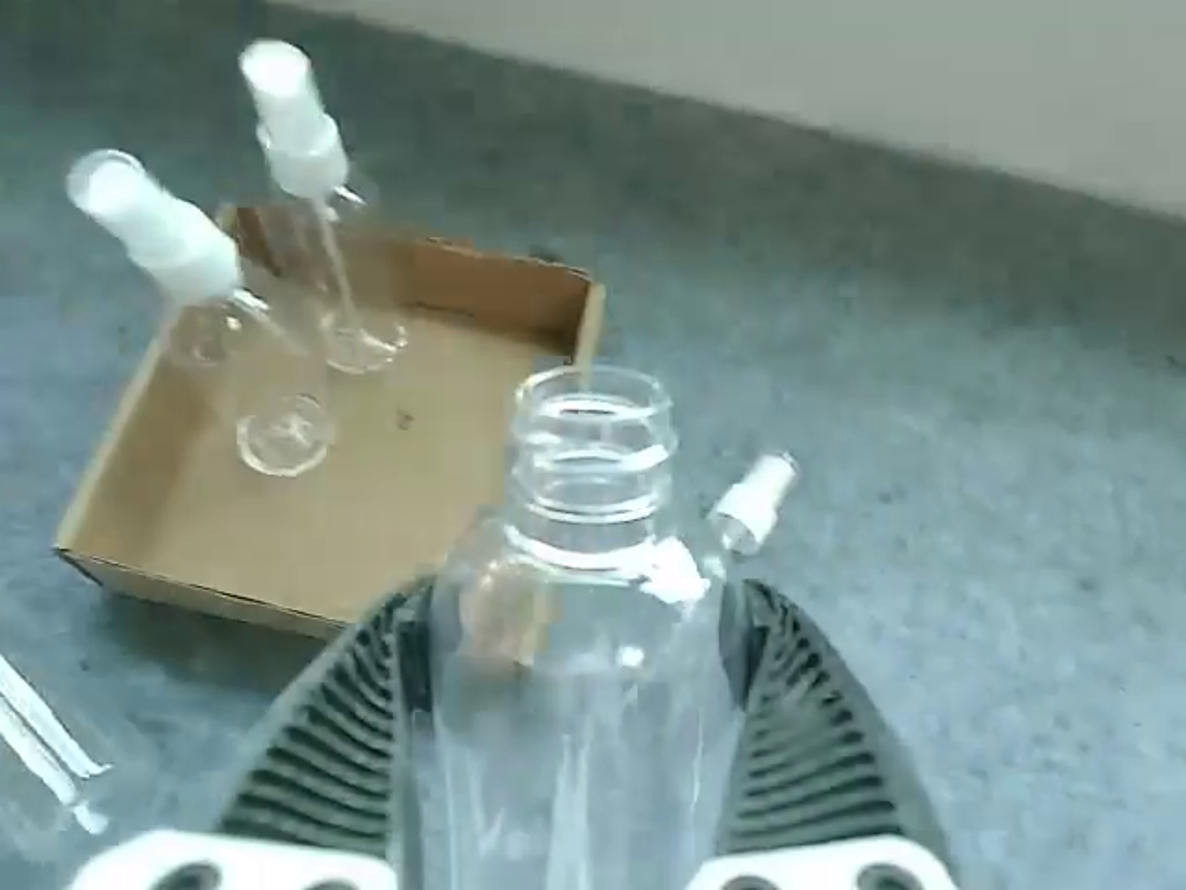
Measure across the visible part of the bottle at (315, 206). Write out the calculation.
Physical span: about 3.8 cm
Endpoints: (265, 220), (372, 191)
Apparent span = sqrt((372 - 265)^2 + (220 - 191)^2) = 111 px
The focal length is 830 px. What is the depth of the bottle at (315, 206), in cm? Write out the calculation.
Distance = focal length * physical span / apparent span = 830 * 3.8 / 111 = 28.4 cm
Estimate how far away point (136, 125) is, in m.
0.398
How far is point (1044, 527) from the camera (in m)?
0.352
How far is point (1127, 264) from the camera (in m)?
0.426
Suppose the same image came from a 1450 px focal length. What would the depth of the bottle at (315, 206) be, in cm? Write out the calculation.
Distance = focal length * physical span / apparent span = 1450 * 3.8 / 111 = 49.6 cm
